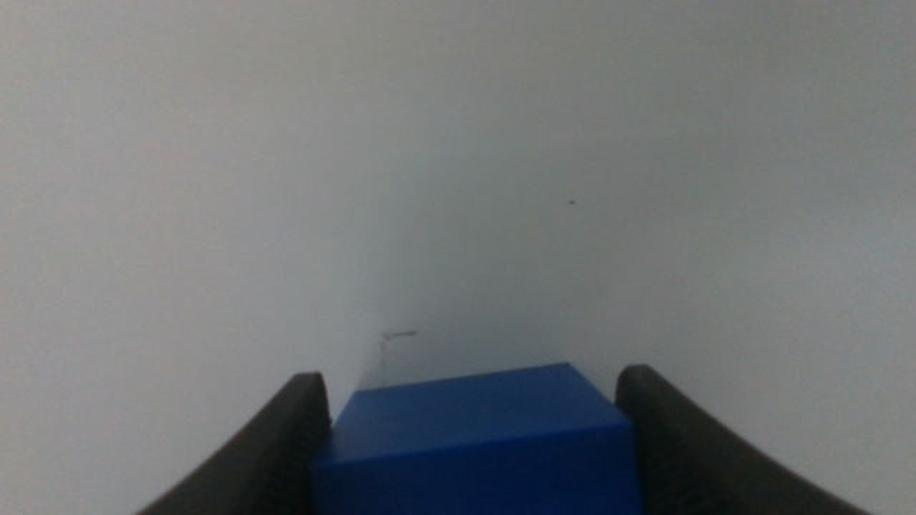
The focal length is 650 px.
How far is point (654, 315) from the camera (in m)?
0.160
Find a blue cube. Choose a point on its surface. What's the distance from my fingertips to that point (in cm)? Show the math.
Where the fingertips would meet: at (479, 426), depth ≈ 11.9 cm
Blue cube: at (504, 442), depth ≈ 10.8 cm
Ahead = object depth - fingertip depth = 10.8 - 11.9 = -1.1 cm
Right of the fingertips ≈ 0.4 cm
Down from the fingertips ≈ 0.0 cm
Total distance = sqrt(ahead^2 + right^2 + down^2) = sqrt((-1.1)^2 + 0.4^2 + 0.0^2) = 1.2 cm
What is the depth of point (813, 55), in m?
0.164
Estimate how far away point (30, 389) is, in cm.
15.3
